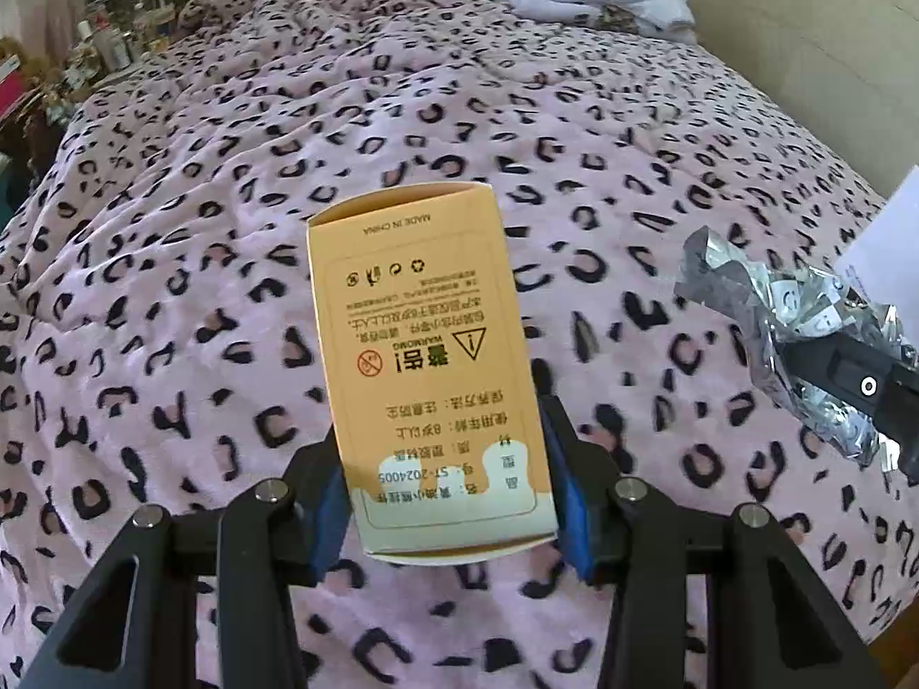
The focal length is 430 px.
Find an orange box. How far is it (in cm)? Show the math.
Position in the image: (422, 359)
Opposite edges: (327, 396), (528, 358)
Apparent size = sqrt((528 - 327)**2 + (396 - 358)**2) = 205 px
True size ~ 4.4 cm
Depth = focal length * true size / apparent size = 430 * 4.4 / 205 = 9.2 cm
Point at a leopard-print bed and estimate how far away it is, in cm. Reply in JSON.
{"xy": [338, 149], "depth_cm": 45.7}
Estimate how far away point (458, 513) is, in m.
0.082
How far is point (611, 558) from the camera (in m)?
0.062
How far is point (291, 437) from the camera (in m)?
0.257
